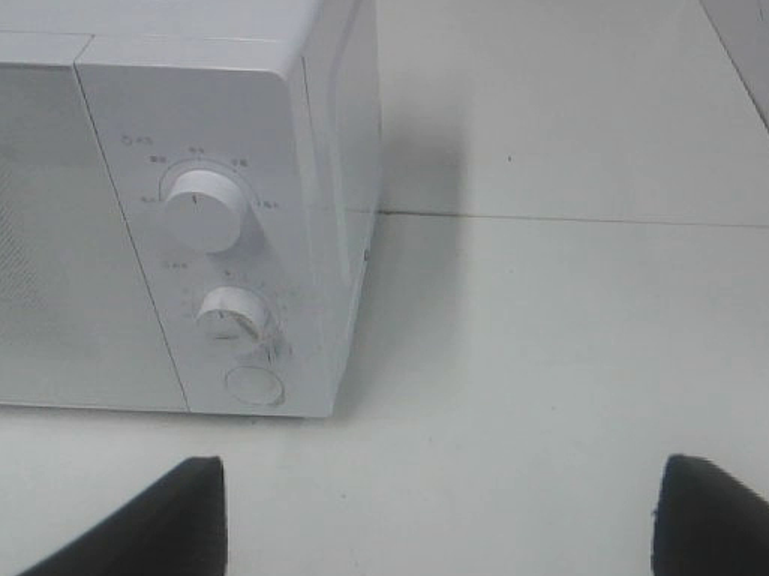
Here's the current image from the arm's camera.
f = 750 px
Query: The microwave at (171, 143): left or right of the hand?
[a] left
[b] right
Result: a
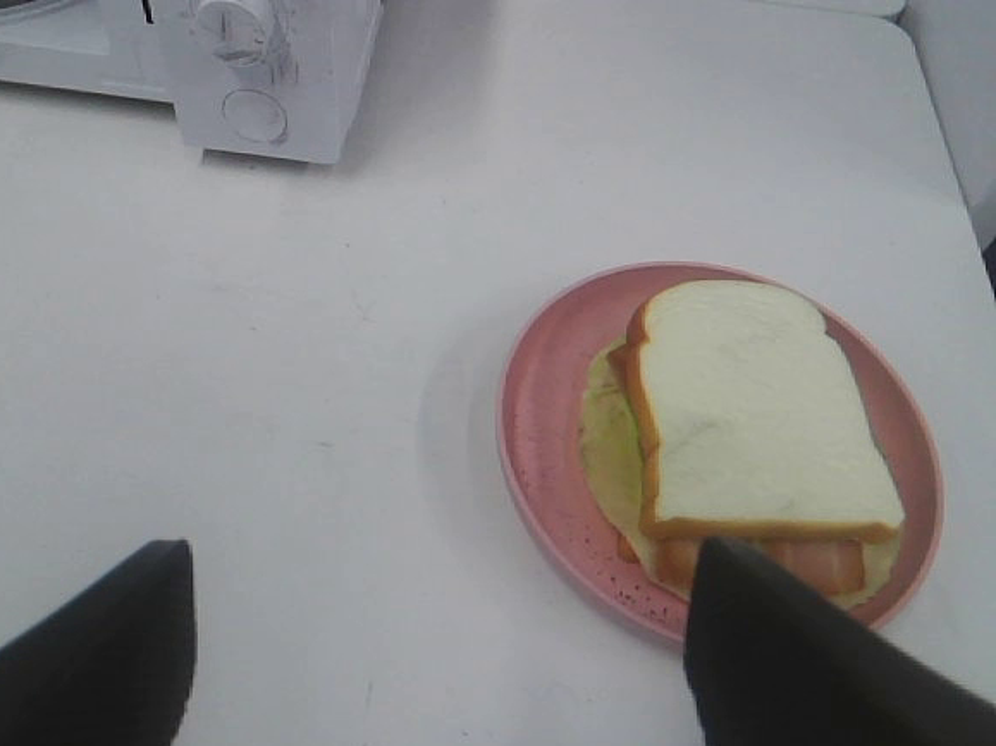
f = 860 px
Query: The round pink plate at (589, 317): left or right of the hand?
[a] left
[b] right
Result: b
